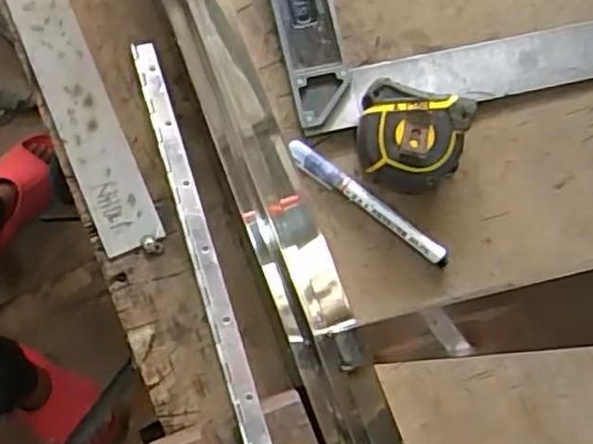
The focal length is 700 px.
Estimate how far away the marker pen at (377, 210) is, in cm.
50.3
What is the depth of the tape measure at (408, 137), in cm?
49.7
